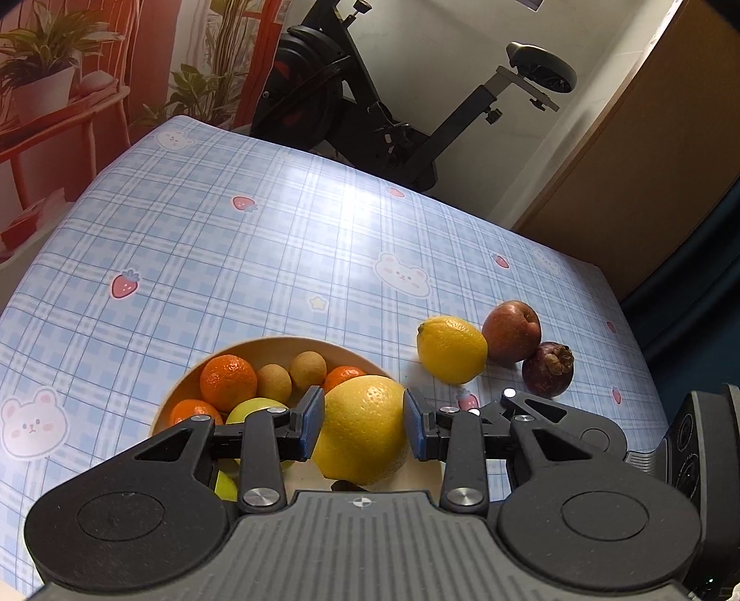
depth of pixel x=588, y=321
18.8 inches or so.
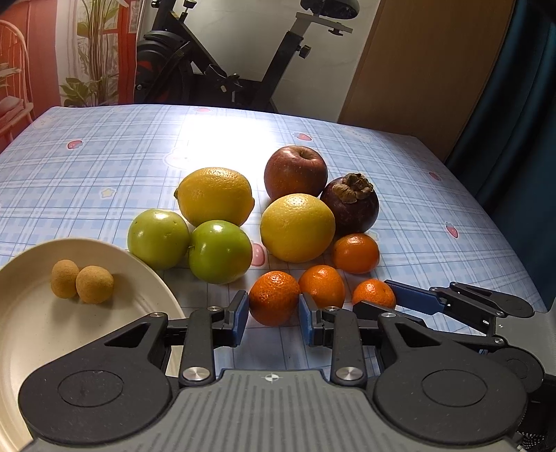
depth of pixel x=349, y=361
2.6 inches or so.
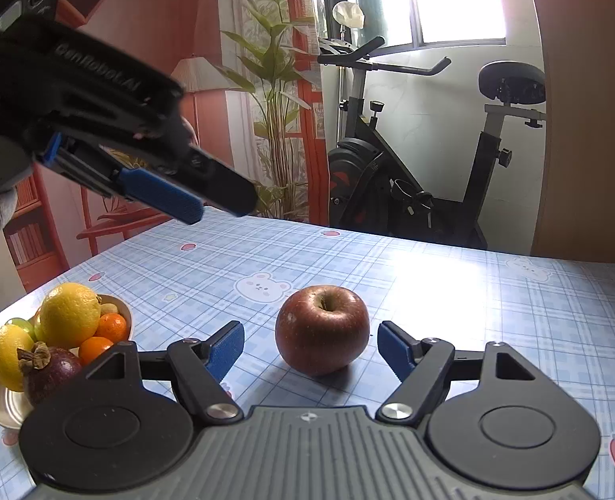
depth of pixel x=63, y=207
26.5 inches or so.
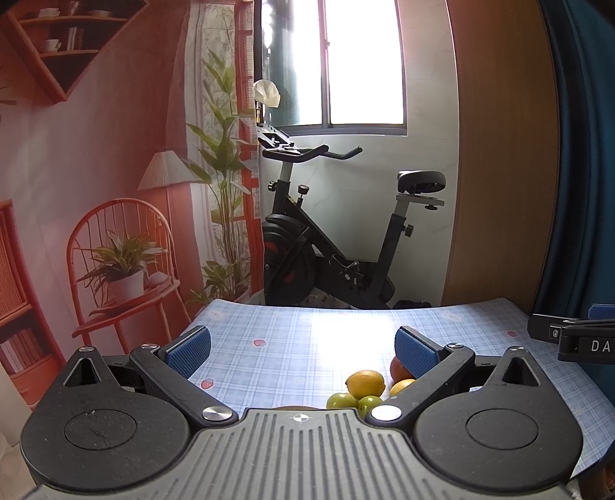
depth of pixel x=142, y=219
32.7 inches or so.
